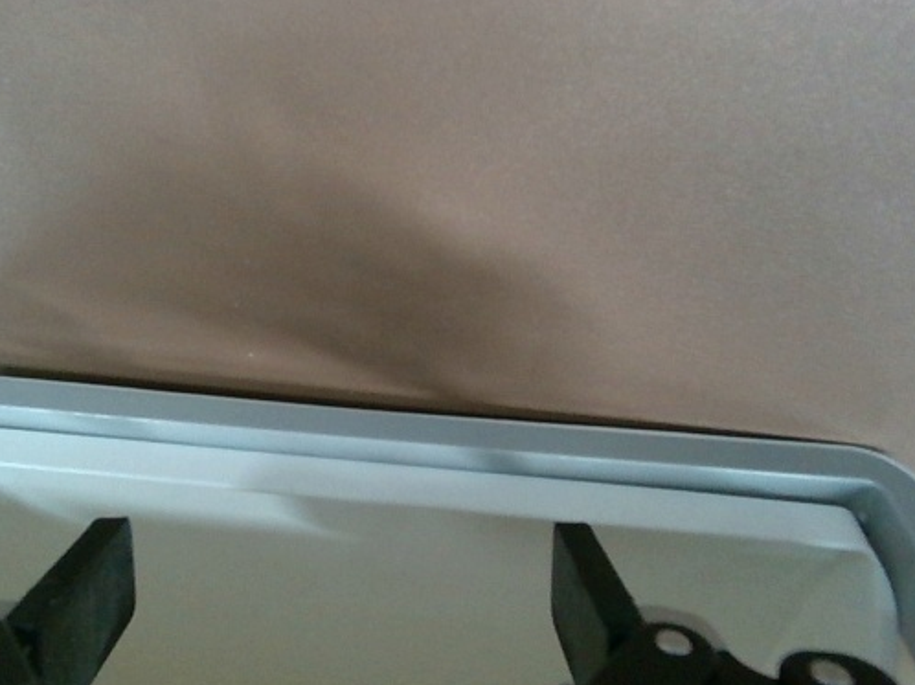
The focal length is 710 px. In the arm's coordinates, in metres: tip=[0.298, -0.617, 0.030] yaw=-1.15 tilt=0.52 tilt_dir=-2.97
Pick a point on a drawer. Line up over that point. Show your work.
Drawer: at (348, 439)
Going straight down, the gripper lands at: (353, 509)
Offset right in the picture ≈ -0.002 m
Offset up in the picture ≈ 0.012 m
Picture right, in the arm's axes = (cos(yaw), sin(yaw)) = (cos(-1.15), sin(-1.15)) = (0.408, -0.913)
Picture up, in the arm's axes = (-sin(yaw), cos(yaw)) = (0.913, 0.408)
Move = offset right * picture right + offset up * picture up = -0.002 * (0.408, -0.913) + 0.012 * (0.913, 0.408) = (0.010, 0.007) m
New position = tip + move = (0.298, -0.617) + (0.010, 0.007) = (0.308, -0.610) m
Length of the move = sqrt(0.010^2 + 0.007^2) = 0.012 m
Lined up already (within 0.02 m)? 0.012 < 0.02, so yes
